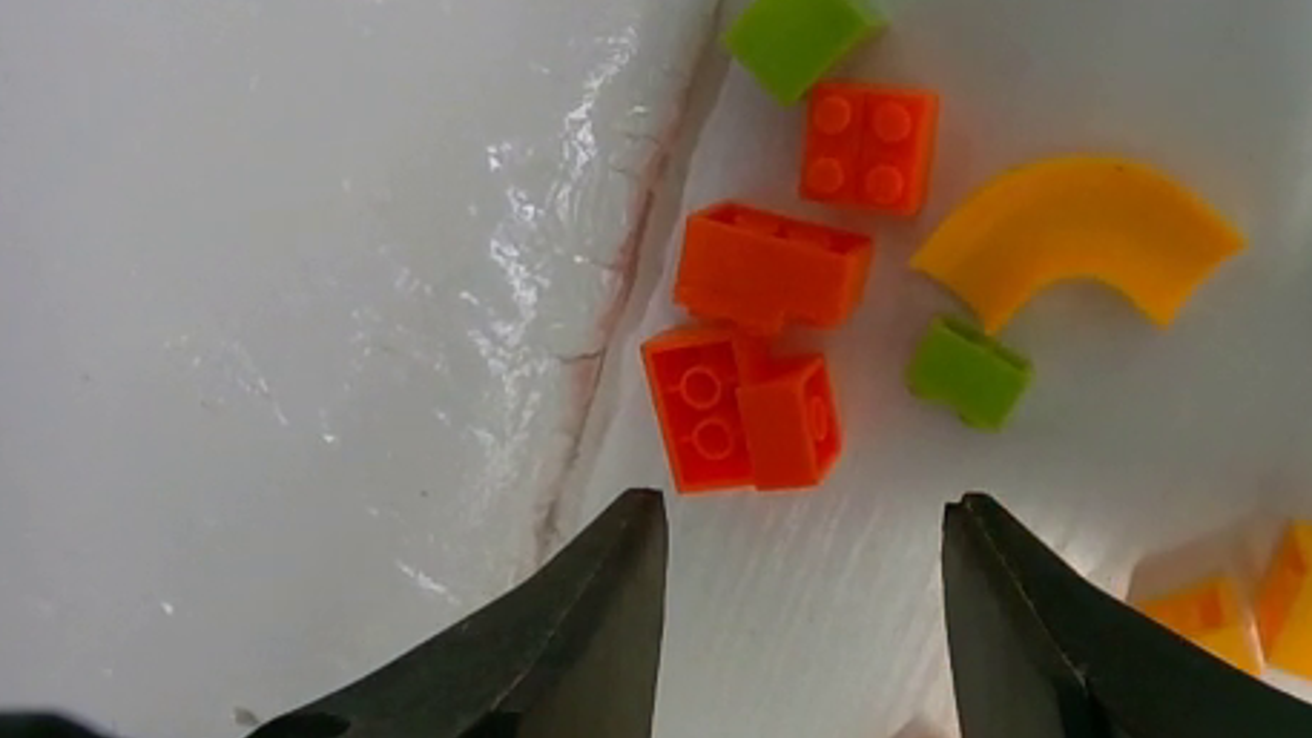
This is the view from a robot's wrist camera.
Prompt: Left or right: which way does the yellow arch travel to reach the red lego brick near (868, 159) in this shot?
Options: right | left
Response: left

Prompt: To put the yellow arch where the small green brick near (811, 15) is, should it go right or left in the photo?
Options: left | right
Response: left

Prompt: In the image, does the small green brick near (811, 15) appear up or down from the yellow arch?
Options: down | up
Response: up

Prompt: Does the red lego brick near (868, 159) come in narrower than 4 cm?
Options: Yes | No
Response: Yes

